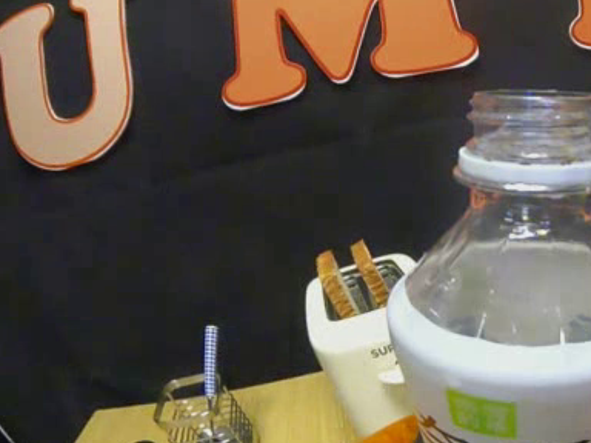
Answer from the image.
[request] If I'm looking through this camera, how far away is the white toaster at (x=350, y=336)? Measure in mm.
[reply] Approximately 345 mm.
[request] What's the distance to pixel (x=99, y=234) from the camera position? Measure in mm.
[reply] Approximately 699 mm.
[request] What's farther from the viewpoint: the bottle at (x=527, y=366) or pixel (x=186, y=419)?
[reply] Pixel (x=186, y=419).
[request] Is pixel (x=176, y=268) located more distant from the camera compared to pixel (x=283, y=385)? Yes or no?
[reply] Yes.
